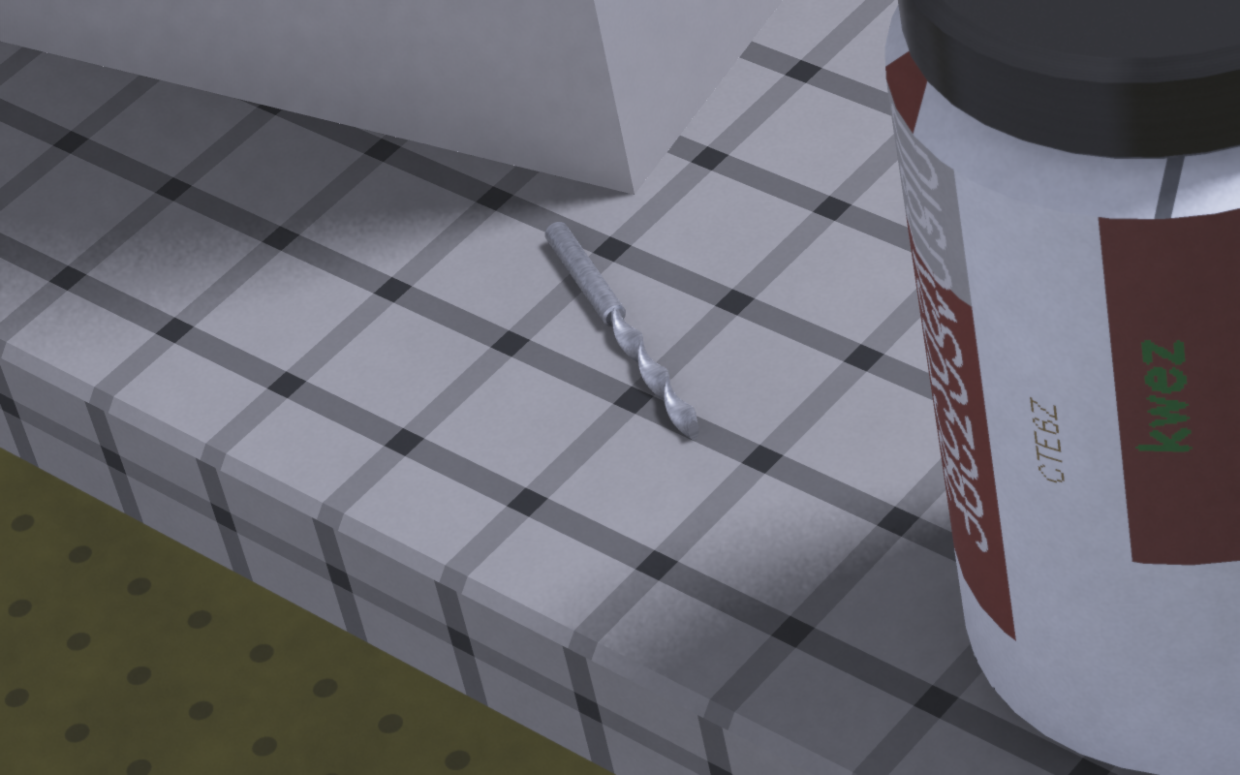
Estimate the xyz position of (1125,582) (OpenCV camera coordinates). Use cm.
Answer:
(6.4, 2.5, 47.8)

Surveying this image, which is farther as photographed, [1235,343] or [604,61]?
[604,61]

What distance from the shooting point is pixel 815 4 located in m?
0.645

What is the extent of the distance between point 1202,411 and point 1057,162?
0.039 meters

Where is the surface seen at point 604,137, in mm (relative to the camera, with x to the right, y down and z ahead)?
(-2, -41, 610)

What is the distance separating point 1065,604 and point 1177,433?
0.039m

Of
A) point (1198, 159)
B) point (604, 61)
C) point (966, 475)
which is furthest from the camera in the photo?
point (604, 61)

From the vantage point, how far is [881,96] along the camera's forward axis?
624mm

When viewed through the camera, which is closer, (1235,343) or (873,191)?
(1235,343)

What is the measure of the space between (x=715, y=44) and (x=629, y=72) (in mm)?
29

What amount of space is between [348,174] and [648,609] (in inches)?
4.68

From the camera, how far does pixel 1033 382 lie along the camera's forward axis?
1.511 feet

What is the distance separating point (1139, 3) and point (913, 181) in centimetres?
4.2

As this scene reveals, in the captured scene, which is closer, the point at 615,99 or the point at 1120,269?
the point at 1120,269

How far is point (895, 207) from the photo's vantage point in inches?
23.75

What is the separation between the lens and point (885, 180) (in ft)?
1.996

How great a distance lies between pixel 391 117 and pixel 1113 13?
0.225 metres

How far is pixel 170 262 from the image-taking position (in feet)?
2.043

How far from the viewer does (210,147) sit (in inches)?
25.32

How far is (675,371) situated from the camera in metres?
0.584

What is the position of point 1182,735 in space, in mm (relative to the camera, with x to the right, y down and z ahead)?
(74, 46, 496)

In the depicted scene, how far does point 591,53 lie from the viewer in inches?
23.53

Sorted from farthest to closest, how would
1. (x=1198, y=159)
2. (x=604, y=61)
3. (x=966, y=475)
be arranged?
(x=604, y=61), (x=966, y=475), (x=1198, y=159)
